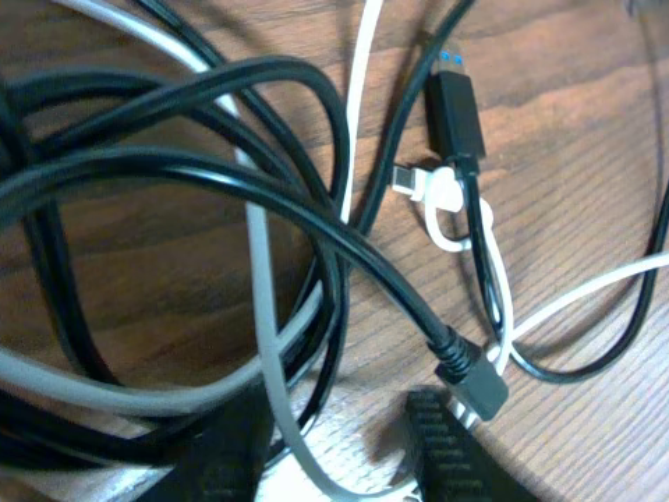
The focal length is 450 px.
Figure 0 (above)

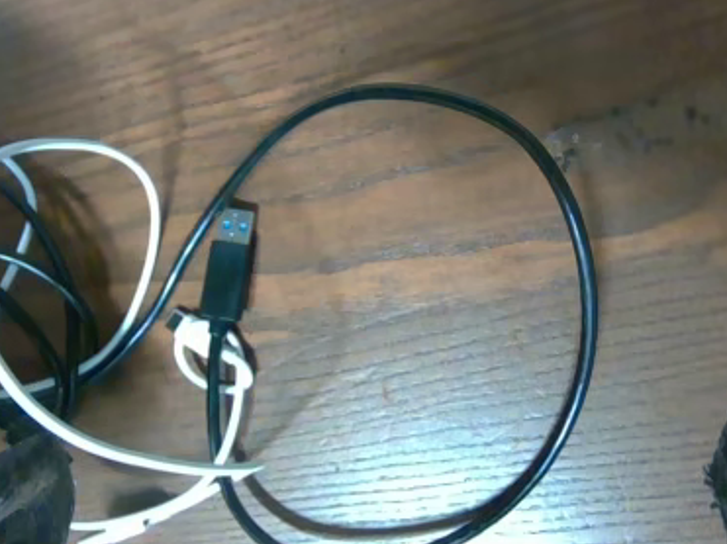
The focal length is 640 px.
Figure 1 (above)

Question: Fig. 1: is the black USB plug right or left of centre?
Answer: left

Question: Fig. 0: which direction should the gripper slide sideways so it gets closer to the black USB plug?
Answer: right

